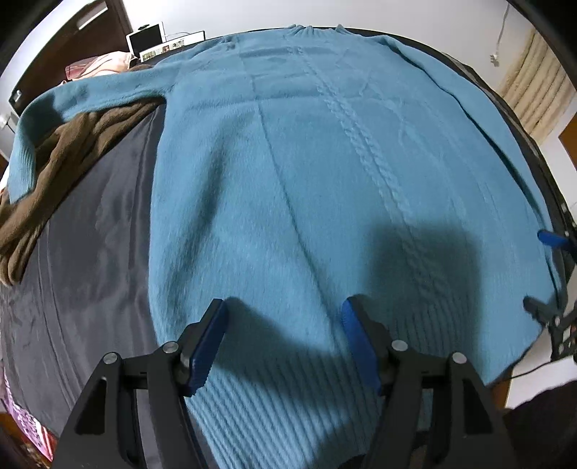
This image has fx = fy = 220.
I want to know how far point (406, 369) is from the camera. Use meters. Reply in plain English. Point (406, 369) lies at roughly 0.061 meters from the camera.
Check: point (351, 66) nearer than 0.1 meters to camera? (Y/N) N
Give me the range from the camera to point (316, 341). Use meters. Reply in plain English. The camera sees point (316, 341) at a depth of 0.110 meters.
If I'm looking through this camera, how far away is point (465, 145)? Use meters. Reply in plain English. Relative to the camera, point (465, 145) sits at a depth of 0.174 meters.
